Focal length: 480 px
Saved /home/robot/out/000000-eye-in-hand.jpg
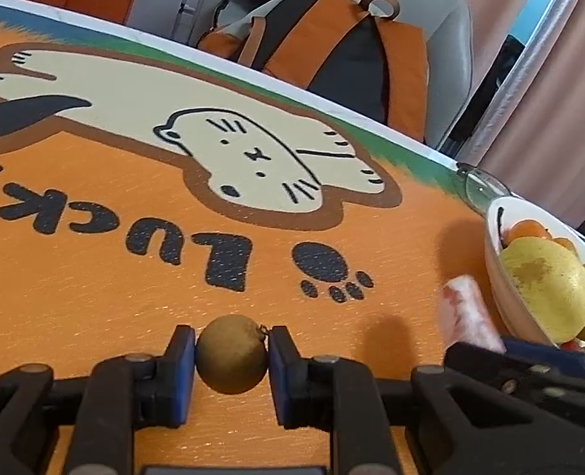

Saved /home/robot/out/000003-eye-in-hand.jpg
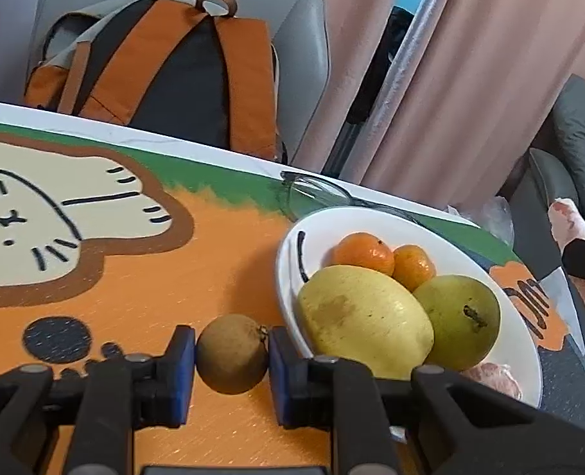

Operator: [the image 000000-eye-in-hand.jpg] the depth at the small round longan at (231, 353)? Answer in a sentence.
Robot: It's 13.7 centimeters away.
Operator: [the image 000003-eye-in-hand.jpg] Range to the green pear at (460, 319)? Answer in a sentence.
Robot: The camera is 25.9 centimeters from the green pear at (460, 319).
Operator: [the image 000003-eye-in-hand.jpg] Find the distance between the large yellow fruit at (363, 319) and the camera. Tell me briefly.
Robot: Around 24.2 centimeters.
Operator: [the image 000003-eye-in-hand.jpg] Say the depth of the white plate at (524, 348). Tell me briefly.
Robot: Around 31.6 centimeters.
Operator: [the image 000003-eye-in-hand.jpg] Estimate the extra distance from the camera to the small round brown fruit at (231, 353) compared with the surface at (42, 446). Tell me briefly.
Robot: 6.1 centimeters farther.
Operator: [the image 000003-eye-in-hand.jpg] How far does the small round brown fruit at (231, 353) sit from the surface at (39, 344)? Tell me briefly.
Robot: roughly 13.8 centimeters
